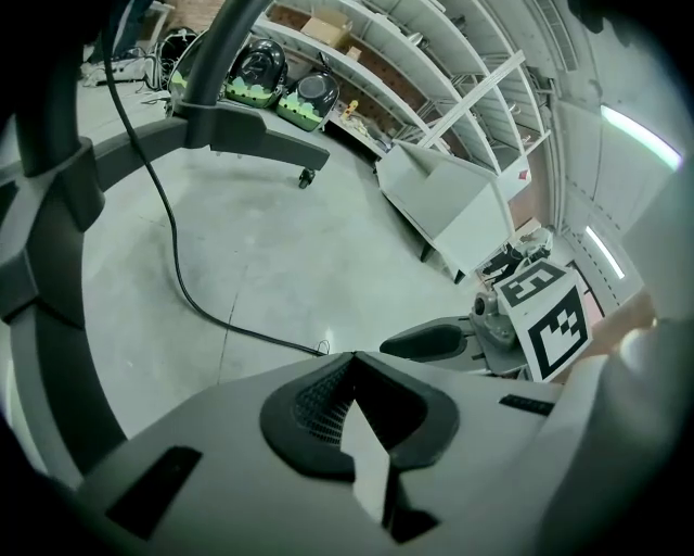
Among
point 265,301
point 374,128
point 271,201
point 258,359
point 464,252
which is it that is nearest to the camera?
point 258,359

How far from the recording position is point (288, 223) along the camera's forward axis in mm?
304

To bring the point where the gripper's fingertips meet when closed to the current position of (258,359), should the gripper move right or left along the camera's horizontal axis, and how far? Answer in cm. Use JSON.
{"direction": "left", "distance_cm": 10.8}

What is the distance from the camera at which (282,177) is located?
381mm

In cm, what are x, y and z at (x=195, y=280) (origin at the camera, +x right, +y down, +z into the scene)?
(-18.2, 0.5, 15.5)

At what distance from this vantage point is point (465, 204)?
506 mm

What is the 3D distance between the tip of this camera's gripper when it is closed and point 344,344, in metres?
0.135

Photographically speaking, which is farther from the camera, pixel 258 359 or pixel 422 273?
pixel 422 273

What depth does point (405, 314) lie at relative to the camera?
372 mm

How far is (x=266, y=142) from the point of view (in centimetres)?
22.7

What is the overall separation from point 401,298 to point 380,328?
0.135 m

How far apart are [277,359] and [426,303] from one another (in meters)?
0.441

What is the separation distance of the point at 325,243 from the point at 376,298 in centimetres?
15.6

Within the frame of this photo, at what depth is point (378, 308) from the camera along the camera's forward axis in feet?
1.068

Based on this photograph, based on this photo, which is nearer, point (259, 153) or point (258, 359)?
point (258, 359)

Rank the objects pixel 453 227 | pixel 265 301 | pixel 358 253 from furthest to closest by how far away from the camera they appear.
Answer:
pixel 453 227
pixel 358 253
pixel 265 301

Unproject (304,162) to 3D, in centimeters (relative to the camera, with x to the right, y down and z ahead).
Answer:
(-9.8, -25.1, 31.4)

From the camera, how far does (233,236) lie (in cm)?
21.6

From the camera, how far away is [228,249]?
201 millimetres

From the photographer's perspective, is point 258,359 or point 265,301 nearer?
point 258,359

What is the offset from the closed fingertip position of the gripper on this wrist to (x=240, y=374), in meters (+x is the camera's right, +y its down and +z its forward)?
(-0.121, 0.048, 0.028)

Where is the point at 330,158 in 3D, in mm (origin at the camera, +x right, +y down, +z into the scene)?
(-99, -627, 760)

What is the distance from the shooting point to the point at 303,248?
11.44 inches

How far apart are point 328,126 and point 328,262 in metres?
1.754

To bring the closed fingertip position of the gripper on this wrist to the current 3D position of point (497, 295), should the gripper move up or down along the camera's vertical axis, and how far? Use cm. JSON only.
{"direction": "up", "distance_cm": 3.4}

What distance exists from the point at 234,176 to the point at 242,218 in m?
0.138

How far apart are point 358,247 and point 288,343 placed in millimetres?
286
